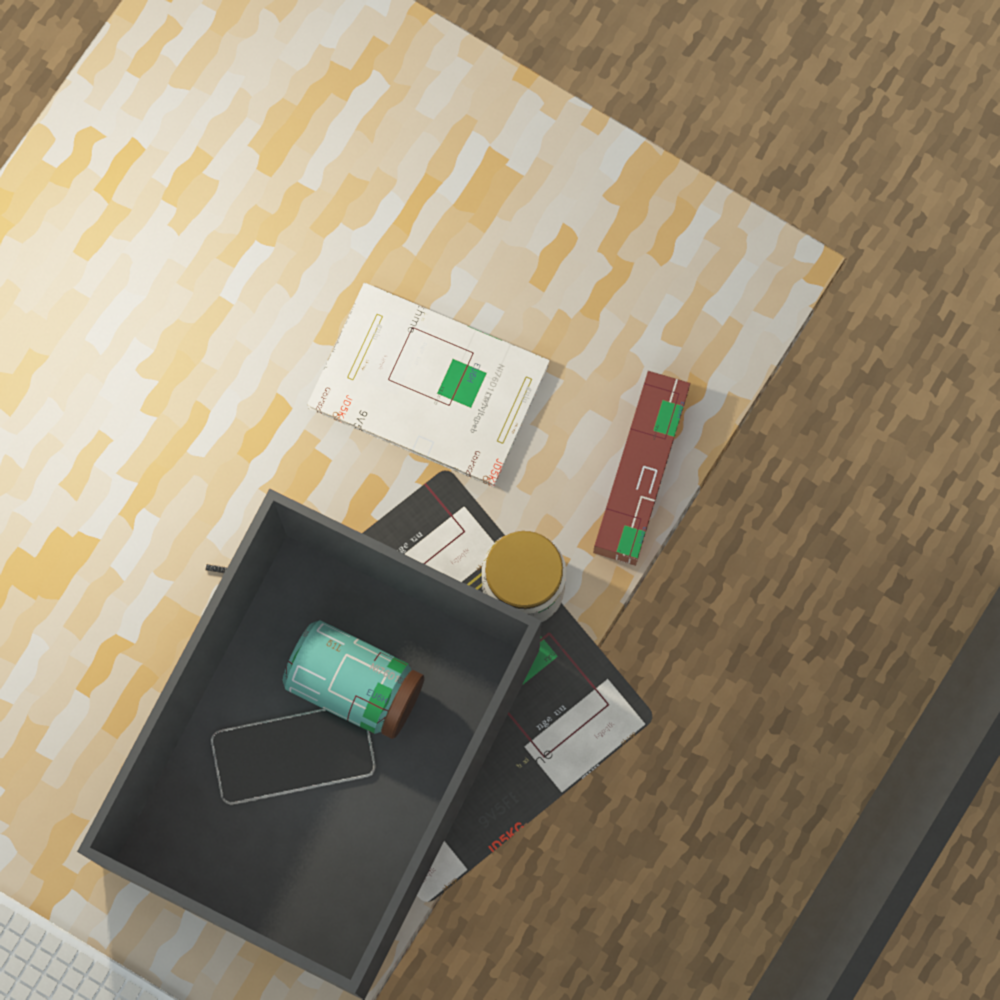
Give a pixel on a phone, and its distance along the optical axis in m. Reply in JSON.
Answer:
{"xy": [290, 755], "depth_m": 2.772}

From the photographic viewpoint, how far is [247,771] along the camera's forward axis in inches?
108.98

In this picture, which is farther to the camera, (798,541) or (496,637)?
(798,541)

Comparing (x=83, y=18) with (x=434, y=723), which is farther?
(x=83, y=18)

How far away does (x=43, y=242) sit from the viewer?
290.7 cm

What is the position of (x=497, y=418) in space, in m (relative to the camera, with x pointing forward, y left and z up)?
(2.846, 0.003, 0.086)

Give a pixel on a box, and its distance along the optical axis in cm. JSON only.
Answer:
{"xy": [641, 468], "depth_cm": 281.2}

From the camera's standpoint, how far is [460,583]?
2649mm

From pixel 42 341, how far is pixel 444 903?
103.1cm

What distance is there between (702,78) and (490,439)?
1110mm

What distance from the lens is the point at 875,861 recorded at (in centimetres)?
279.5

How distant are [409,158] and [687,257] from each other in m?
0.32

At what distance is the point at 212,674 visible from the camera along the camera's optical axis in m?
2.79

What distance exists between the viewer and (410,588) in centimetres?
277.1

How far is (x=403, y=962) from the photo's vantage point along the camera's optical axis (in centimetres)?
350.4

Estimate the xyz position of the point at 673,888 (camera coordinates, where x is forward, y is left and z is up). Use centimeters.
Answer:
(352.4, -22.6, -50.7)

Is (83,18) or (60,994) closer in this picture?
(60,994)

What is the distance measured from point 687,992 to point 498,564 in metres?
0.99

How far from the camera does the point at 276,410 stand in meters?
2.87
